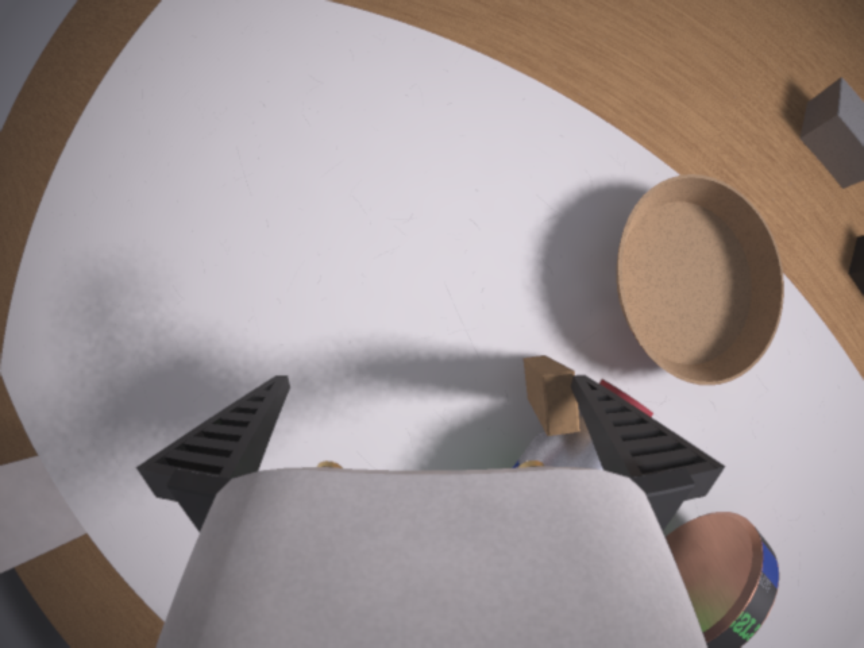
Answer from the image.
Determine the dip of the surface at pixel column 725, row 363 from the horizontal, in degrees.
Around 72 degrees.
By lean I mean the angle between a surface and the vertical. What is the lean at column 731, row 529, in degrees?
Around 0 degrees.
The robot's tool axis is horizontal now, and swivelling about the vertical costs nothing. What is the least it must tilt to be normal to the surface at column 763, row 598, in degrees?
Around 61 degrees.
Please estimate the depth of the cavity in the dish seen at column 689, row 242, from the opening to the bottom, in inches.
Around 0.8 inches.
